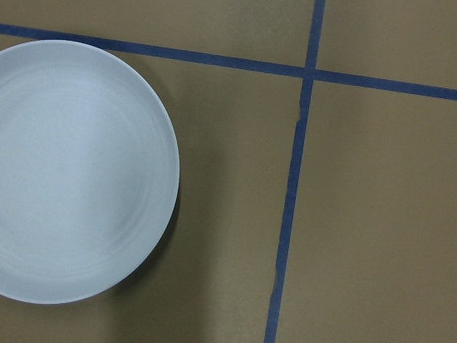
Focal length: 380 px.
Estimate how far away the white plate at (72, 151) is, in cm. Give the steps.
True span ≈ 22.5 cm
Opposite edges: (71, 42), (71, 300)
Span in pixels = 300 - 42 = 258 px
Depth = focal length × true span / span in pixels = 380 × 22.5 / 258 = 33.1 cm
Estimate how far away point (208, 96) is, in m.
0.361
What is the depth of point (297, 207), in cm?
35.4
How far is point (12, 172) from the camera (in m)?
0.353
